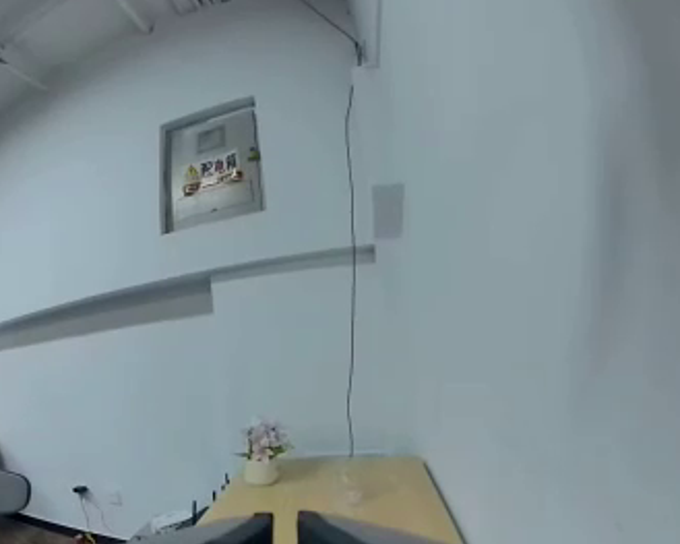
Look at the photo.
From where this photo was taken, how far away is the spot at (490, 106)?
Roughly 0.430 m.
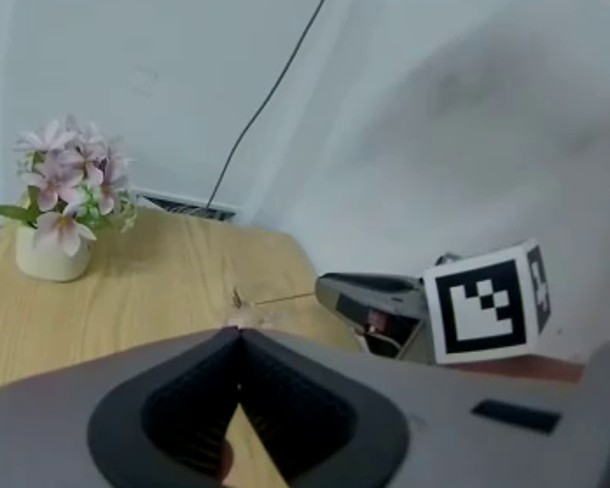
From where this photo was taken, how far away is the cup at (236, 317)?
Roughly 0.403 m.
